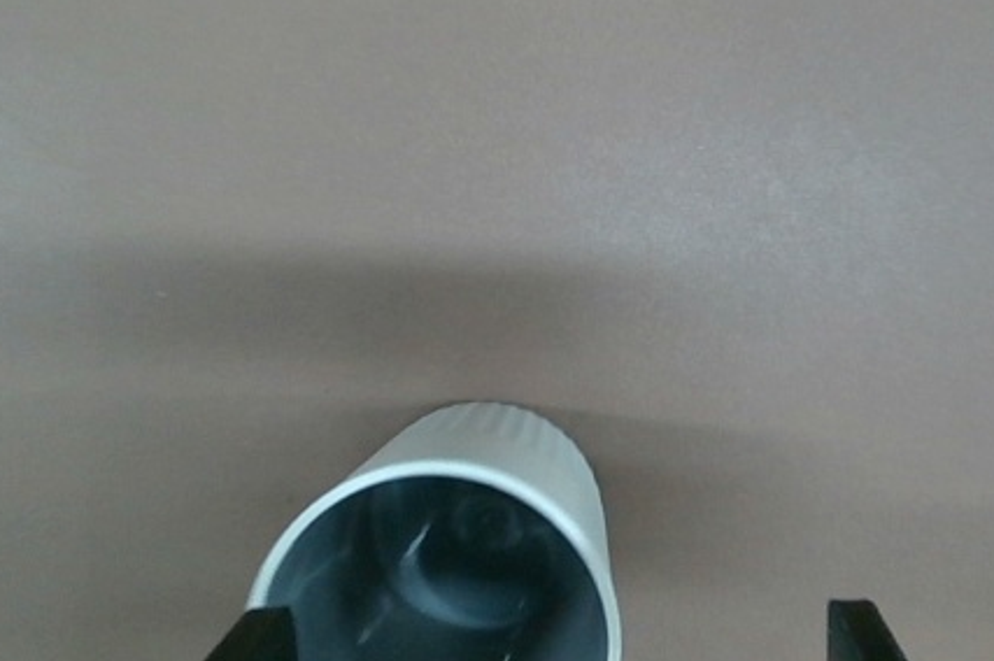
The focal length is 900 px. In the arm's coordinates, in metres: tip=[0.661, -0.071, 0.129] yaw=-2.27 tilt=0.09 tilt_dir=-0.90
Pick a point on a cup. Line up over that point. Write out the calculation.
Cup: pixel (443, 650)
Spot straight below the gripper: (569, 556)
Gap right in the picture ≈ -0.039 m
Gap up in the picture ≈ -0.045 m
Picture right, in the arm's axes = (cos(yaw), sin(yaw)) = (cos(-2.27), sin(-2.27)) = (-0.644, -0.765)
Picture up, in the arm's axes = (-sin(yaw), cos(yaw)) = (0.765, -0.644)
Move = gap right * picture right + gap up * picture up = -0.039 * (-0.644, -0.765) + (-0.045) * (0.765, -0.644) = (-0.009, 0.059) m
Target = tip + move = (0.661, -0.071) + (-0.009, 0.059) = (0.652, -0.012) m
Length of the move = sqrt((-0.009)^2 + 0.059^2) = 0.060 m
Lined up before the move (within 0.02 m)? 0.060 >= 0.02, so no
